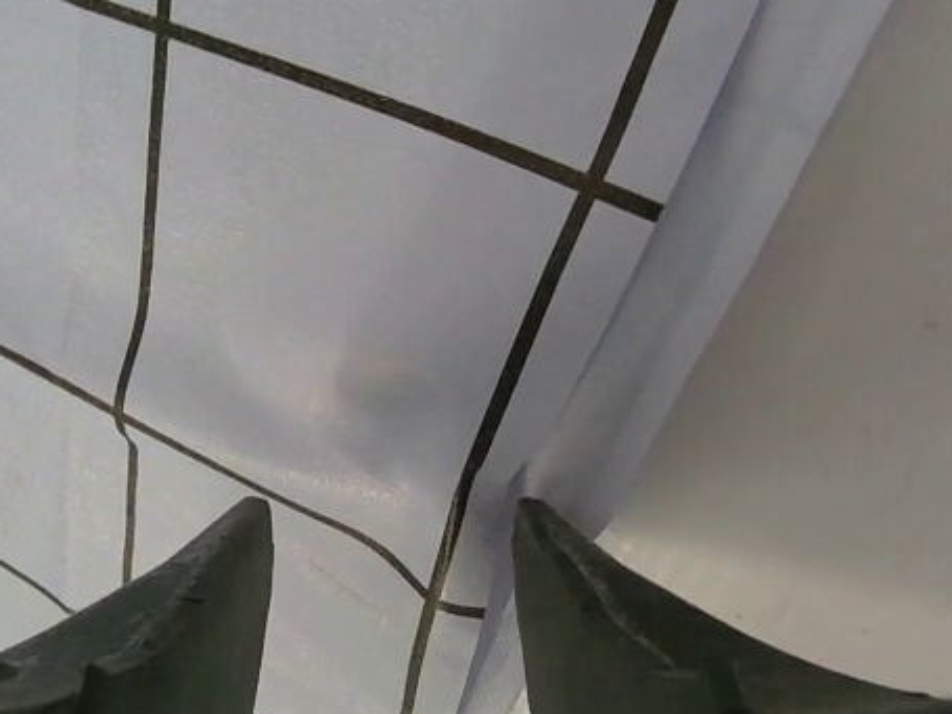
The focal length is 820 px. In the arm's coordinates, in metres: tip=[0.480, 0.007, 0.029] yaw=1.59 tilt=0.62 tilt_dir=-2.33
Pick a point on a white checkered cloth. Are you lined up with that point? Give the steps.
White checkered cloth: at (247, 233)
Spot straight below the gripper: (428, 470)
Error right in the picture ≈ -0.039 m
Error up in the picture ≈ 0.043 m
Picture right, in the arm's axes = (cos(yaw), sin(yaw)) = (cos(1.59), sin(1.59)) = (-0.019, 1.000)
Picture up, in the arm's axes = (-sin(yaw), cos(yaw)) = (-1.000, -0.019)
Move = error right · picture right + error up · picture up = -0.039 · (-0.019, 1.000) + 0.043 · (-1.000, -0.019) = (-0.042, -0.040) m
Target = tip + move = (0.480, 0.007) + (-0.042, -0.040) = (0.438, -0.033) m
Length of the move = √((-0.042)² + (-0.040)²) = 0.058 m
Lined up (within 0.02 m)? 0.058 ≥ 0.02, so no
